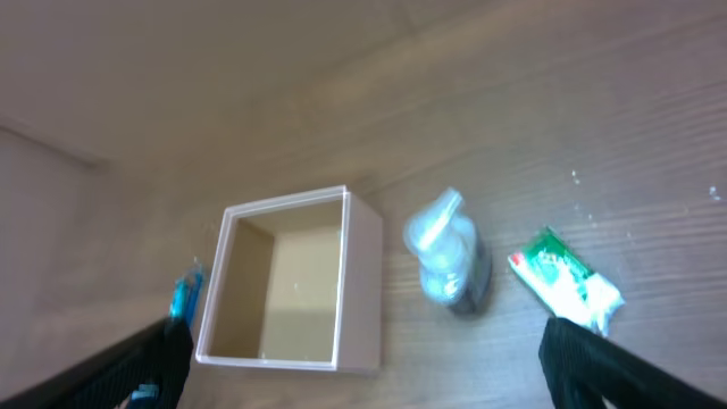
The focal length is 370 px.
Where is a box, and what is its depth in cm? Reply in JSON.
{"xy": [291, 318], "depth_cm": 50.3}
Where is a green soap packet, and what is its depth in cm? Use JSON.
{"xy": [582, 297], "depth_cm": 33.4}
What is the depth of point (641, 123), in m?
0.399
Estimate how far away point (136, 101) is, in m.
0.734
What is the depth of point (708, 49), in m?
0.398
